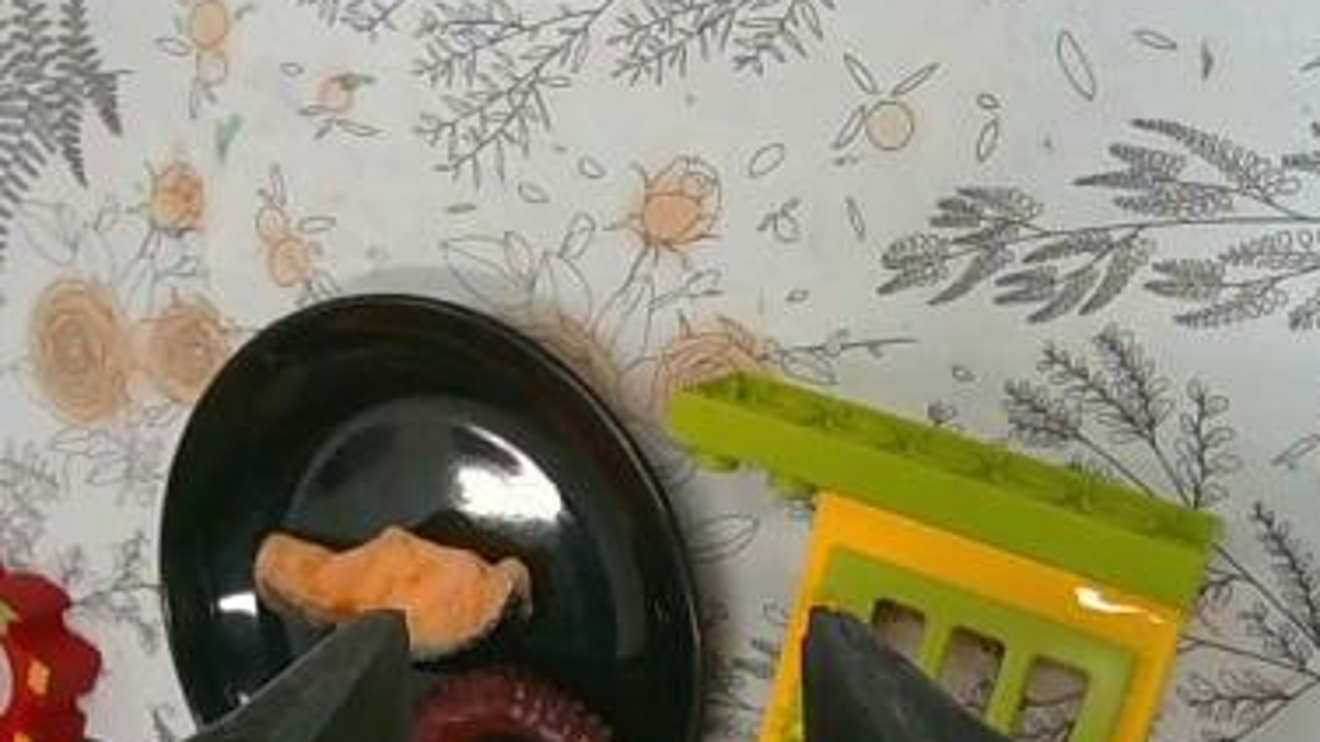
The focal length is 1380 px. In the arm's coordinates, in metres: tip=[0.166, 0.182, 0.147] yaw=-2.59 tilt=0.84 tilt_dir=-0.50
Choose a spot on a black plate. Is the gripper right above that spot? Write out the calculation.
Black plate: at (362, 418)
Where the gripper would land: (901, 494)
Gap right in the picture ≈ -0.135 m
Gap up in the picture ≈ 0.002 m
Picture right, in the arm's axes = (cos(yaw), sin(yaw)) = (cos(-2.59), sin(-2.59)) = (-0.852, -0.524)
Picture up, in the arm's axes = (-sin(yaw), cos(yaw)) = (0.524, -0.852)
Move = gap right · picture right + gap up · picture up = -0.135 · (-0.852, -0.524) + 0.002 · (0.524, -0.852) = (0.116, 0.069) m
Goal = tip + move = (0.166, 0.182) + (0.116, 0.069) = (0.282, 0.251) m
Distance to move = √(0.116² + 0.069²) = 0.135 m
Lined up (within 0.02 m)? 0.135 ≥ 0.02, so no
